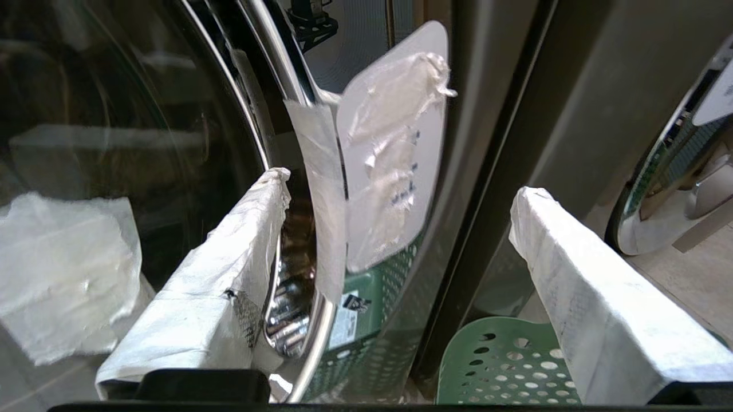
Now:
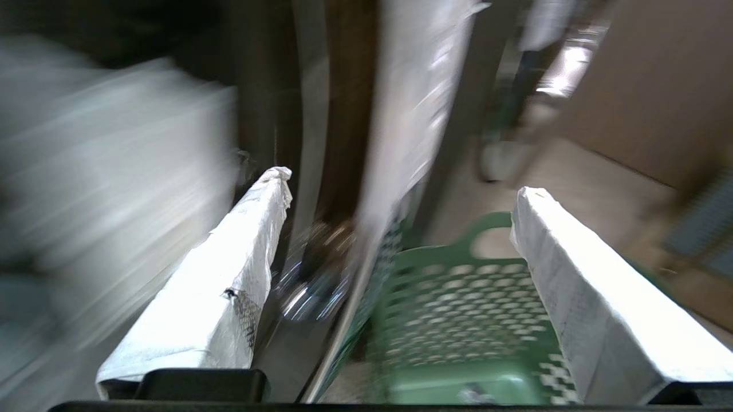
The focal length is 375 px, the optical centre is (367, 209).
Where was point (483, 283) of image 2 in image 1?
hidden
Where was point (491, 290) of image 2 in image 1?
hidden
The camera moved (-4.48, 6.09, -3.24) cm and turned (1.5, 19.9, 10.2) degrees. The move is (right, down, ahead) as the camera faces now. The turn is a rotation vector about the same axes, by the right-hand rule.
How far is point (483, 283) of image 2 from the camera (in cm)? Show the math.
In image 1: hidden, so can't triangulate
Estimated depth: about 49.7 cm
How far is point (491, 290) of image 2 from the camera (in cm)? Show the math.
In image 1: hidden, so can't triangulate
Estimated depth: about 51.0 cm
